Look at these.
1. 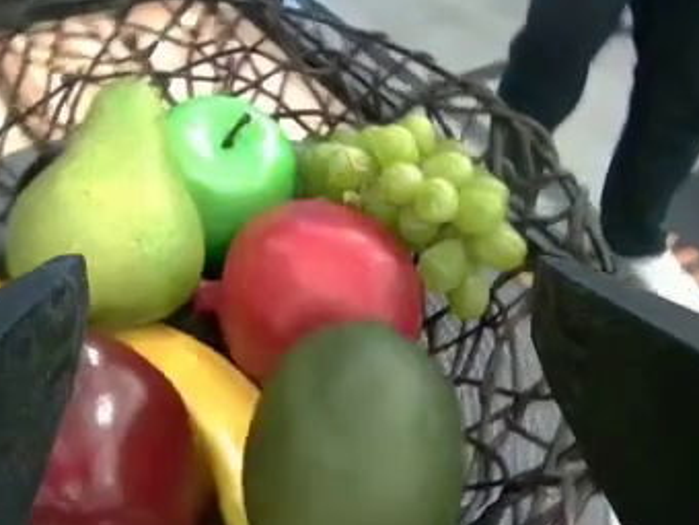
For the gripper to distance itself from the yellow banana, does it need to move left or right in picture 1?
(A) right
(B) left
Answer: (A) right
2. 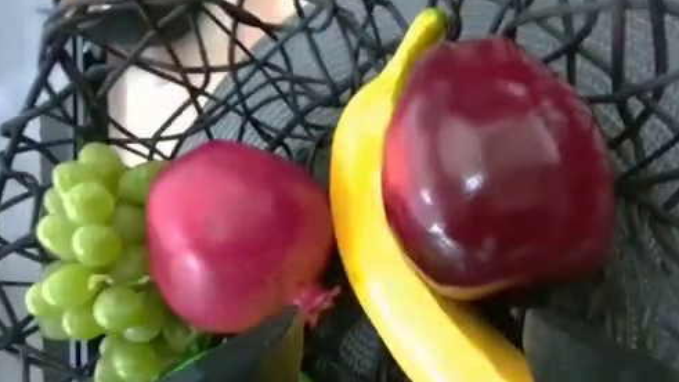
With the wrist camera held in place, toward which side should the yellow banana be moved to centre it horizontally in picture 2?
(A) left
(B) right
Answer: (A) left
